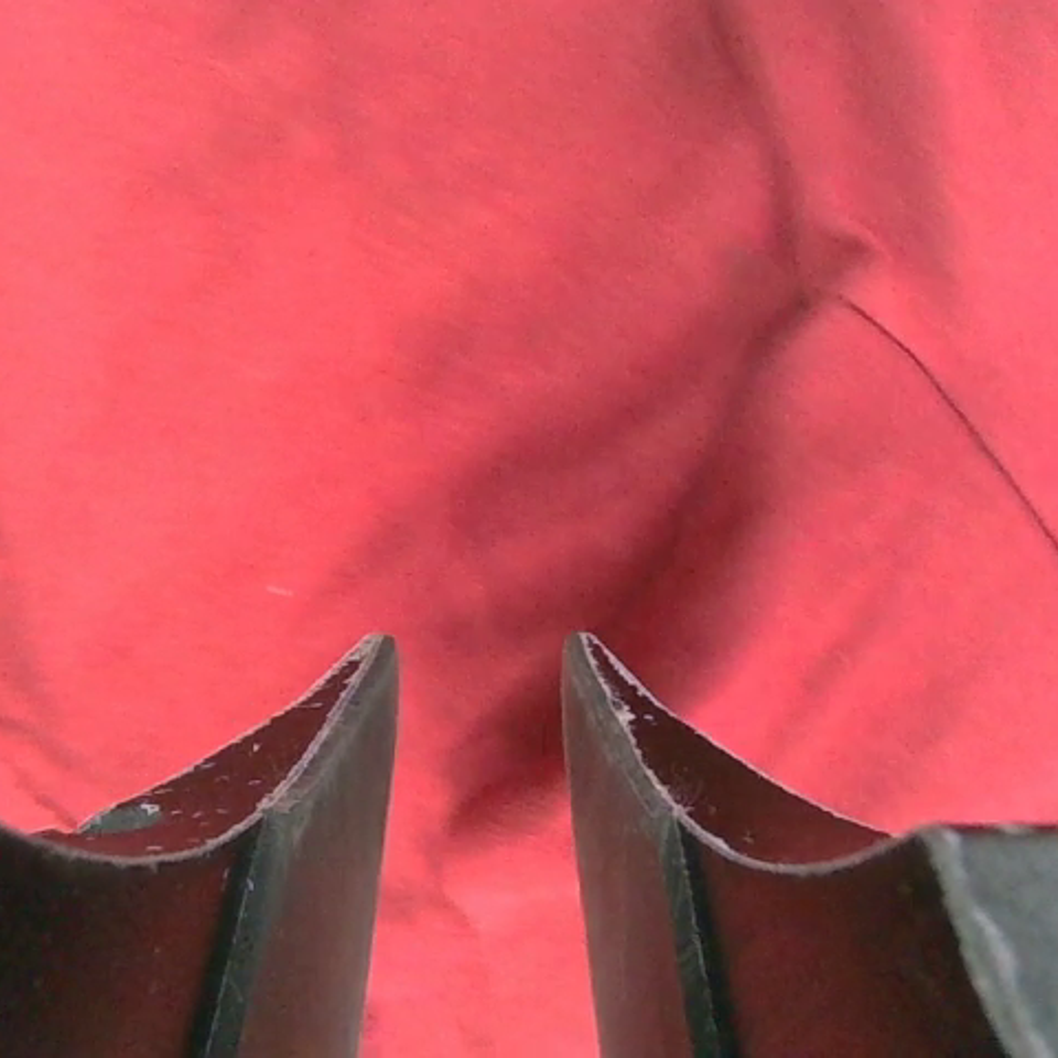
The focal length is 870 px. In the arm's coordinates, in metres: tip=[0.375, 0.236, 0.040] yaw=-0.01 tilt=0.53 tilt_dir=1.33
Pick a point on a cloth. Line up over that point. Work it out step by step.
Cloth: pixel (748, 340)
Where the gripper would land: (465, 604)
Gap right in the picture ≈ 0.048 m
Gap up in the picture ≈ 0.050 m
Picture right, in the arm's axes = (cos(yaw), sin(yaw)) = (cos(-0.01), sin(-0.01)) = (1.000, -0.010)
Picture up, in the arm's axes = (-sin(yaw), cos(yaw)) = (0.010, 1.000)
Move = gap right · picture right + gap up · picture up = 0.048 · (1.000, -0.010) + 0.050 · (0.010, 1.000) = (0.049, 0.050) m
Goal = tip + move = (0.375, 0.236) + (0.049, 0.050) = (0.424, 0.286) m
Distance to move = √(0.049² + 0.050²) = 0.070 m
Lined up before moving (within 0.02 m)? 0.070 ≥ 0.02, so no
